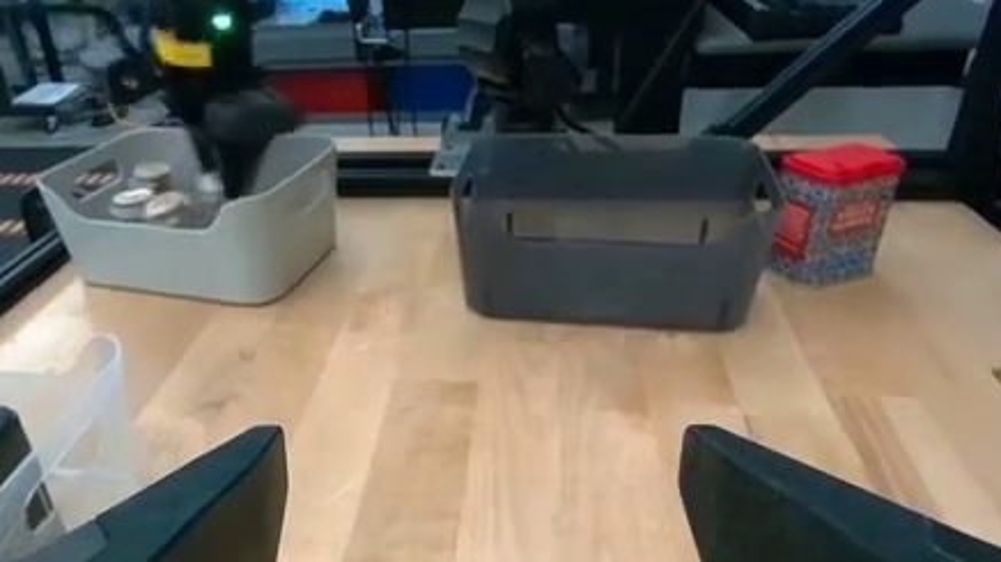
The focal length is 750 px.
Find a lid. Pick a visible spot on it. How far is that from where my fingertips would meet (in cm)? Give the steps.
Where the fingertips would meet: at (479, 470), depth ≈ 11.0 cm
Lid: at (850, 161), depth ≈ 47.2 cm
Ahead = object depth - fingertip depth = 47.2 - 11.0 = 36.2 cm
Right of the fingertips ≈ 27.2 cm
Down from the fingertips ≈ -13.4 cm
Distance = √(ahead² + right² + down²) = √(36.2² + 27.2² + (-13.4)²) = 47.2 cm
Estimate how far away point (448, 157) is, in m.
0.705
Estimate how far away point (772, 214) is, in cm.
41.7
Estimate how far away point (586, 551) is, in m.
0.318
